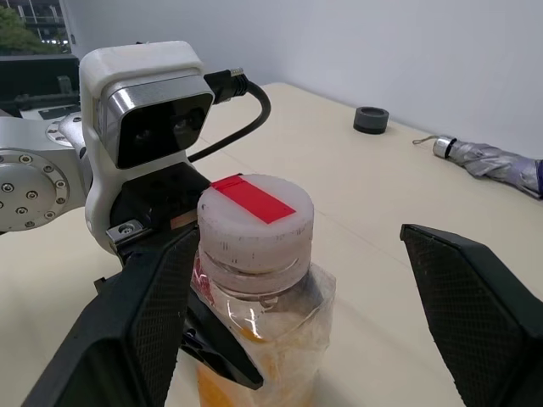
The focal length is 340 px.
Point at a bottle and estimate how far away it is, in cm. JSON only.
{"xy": [255, 275], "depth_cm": 11.2}
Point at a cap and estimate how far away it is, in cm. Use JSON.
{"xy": [251, 256], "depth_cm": 10.7}
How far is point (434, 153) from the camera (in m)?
0.583
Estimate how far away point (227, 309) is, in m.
0.120
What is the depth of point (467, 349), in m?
0.071
